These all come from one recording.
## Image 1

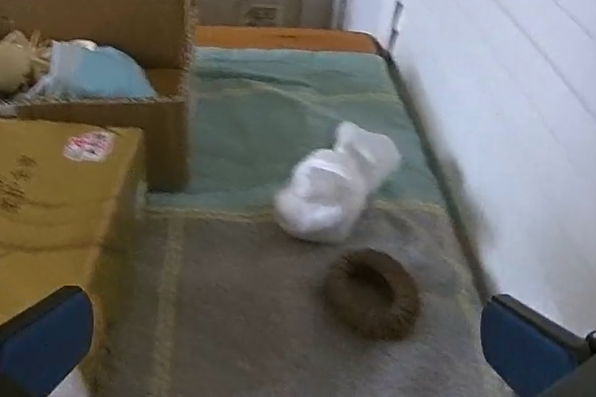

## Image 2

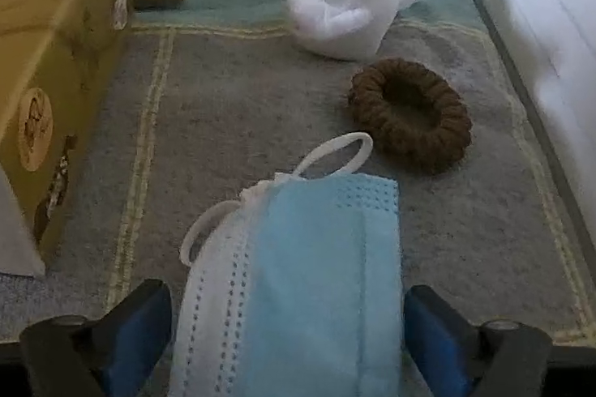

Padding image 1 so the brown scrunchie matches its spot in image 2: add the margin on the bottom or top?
bottom
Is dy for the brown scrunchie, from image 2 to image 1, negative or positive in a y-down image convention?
positive
